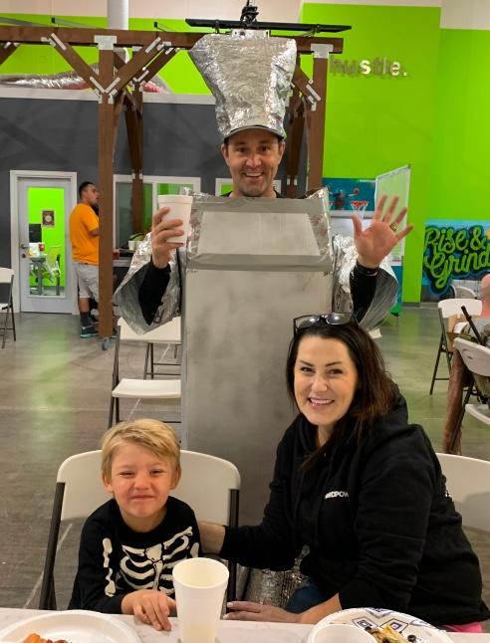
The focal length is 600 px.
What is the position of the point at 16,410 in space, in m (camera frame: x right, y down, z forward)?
(-1.78, 0.69, 4.68)

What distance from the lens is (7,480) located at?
345 centimetres

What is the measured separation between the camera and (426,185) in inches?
400

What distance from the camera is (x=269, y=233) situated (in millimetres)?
1784

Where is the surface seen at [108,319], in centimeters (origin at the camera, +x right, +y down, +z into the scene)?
(-161, -3, 704)

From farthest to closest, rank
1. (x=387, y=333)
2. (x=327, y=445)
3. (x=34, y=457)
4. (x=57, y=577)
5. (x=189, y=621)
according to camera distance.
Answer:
(x=387, y=333)
(x=34, y=457)
(x=57, y=577)
(x=327, y=445)
(x=189, y=621)

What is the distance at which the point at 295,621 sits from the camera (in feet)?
4.43

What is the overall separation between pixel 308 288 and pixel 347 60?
934 cm

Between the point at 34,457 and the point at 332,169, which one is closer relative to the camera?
the point at 34,457

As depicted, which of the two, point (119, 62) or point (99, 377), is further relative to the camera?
point (119, 62)

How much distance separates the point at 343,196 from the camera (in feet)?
33.1

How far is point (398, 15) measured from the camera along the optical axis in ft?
32.2

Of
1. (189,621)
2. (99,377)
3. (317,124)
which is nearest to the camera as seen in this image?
(189,621)

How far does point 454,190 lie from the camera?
10922 mm

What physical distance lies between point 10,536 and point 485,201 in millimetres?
10356

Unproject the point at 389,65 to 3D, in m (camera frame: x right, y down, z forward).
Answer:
(2.40, -4.25, 9.94)

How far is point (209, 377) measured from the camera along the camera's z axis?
1870mm

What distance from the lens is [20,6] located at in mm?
11781

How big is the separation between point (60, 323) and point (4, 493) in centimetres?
534

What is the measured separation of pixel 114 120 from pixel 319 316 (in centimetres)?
616

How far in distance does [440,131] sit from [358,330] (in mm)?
10514

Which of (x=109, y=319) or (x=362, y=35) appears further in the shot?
(x=362, y=35)

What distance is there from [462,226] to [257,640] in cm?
1090
